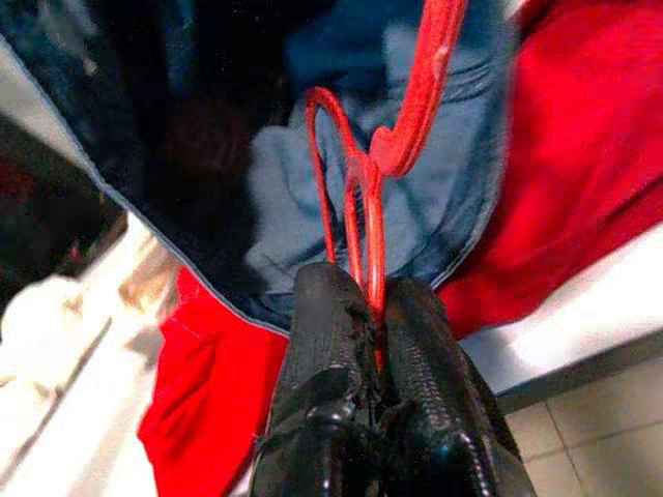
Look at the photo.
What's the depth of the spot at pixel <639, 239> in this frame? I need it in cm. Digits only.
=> 14.1
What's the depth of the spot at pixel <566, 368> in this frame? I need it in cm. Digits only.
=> 13.8
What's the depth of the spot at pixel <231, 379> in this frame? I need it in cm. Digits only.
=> 26.0
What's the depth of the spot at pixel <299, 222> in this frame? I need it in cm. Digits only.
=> 24.9
